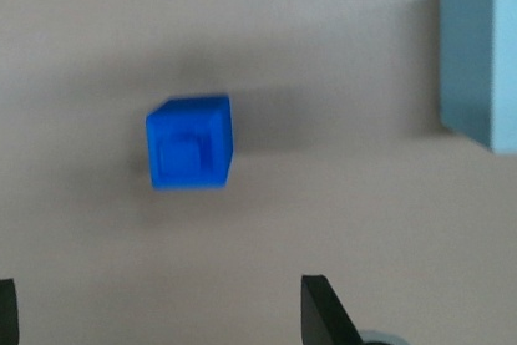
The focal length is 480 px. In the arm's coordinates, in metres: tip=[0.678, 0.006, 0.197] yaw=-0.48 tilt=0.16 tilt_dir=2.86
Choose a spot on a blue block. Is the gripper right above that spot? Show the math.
Blue block: pixel (189, 142)
Going straight down, the gripper lands at: (212, 166)
Offset right in the image ~ -0.014 m
Offset up in the image ~ 0.013 m
Image right, in the arm's axes = (cos(yaw), sin(yaw)) = (cos(-0.48), sin(-0.48)) = (0.887, -0.462)
Image up, in the arm's axes = (-sin(yaw), cos(yaw)) = (0.462, 0.887)
Move = offset right * image right + offset up * image up = -0.014 * (0.887, -0.462) + 0.013 * (0.462, 0.887) = (-0.006, 0.018) m
Target = tip + move = (0.678, 0.006) + (-0.006, 0.018) = (0.672, 0.024) m
Length of the move = sqrt((-0.006)**2 + 0.018**2) = 0.019 m
Lined up (within 0.02 m)? 0.019 < 0.02, so yes
